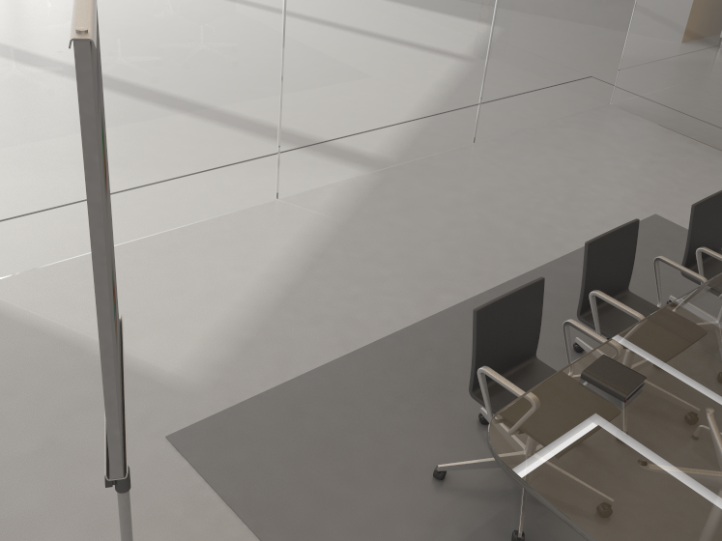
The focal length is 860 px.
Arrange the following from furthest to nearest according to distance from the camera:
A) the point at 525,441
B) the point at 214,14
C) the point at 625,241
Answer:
the point at 214,14 → the point at 625,241 → the point at 525,441

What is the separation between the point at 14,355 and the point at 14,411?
397 millimetres

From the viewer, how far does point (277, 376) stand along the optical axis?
13.3 feet

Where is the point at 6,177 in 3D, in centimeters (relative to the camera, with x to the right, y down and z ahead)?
(-173, -46, 431)

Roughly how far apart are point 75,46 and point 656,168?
229 inches

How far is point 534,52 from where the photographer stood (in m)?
6.65

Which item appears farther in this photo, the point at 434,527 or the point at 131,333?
the point at 131,333

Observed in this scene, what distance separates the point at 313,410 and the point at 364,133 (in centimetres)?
250

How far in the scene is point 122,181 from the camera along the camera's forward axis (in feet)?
15.6

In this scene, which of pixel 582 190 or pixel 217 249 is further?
pixel 582 190

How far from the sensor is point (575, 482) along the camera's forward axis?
2.61m

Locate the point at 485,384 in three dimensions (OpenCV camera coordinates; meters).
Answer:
(0.47, 0.43, 3.22)

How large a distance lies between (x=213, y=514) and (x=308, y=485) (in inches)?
15.5

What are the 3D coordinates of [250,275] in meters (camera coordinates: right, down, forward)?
(-0.61, 0.03, 4.78)

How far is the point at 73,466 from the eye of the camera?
349 centimetres

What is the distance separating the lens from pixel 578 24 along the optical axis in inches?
270

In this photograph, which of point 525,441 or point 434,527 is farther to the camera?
point 434,527

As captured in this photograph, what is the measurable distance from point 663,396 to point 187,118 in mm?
3037

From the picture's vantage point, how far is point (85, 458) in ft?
11.6

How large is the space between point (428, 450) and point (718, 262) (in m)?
1.98

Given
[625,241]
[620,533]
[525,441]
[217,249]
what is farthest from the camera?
[217,249]

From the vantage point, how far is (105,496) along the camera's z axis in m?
3.37

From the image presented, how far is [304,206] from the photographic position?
5528 millimetres
